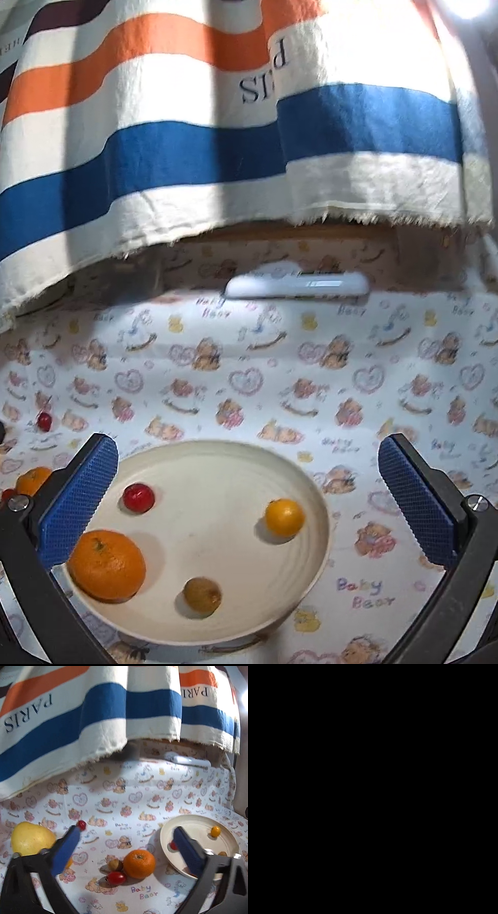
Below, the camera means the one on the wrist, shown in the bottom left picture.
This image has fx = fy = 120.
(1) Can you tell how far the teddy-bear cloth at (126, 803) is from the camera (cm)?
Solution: around 28.5 centimeters
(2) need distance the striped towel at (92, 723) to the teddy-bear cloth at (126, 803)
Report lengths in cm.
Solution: around 20.0 centimeters
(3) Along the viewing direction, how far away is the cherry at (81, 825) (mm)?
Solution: around 243 millimeters
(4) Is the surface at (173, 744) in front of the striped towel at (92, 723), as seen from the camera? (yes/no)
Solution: no
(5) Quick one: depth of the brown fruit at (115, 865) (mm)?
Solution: around 153 millimeters
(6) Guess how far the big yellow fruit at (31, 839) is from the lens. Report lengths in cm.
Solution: around 11.8 centimeters
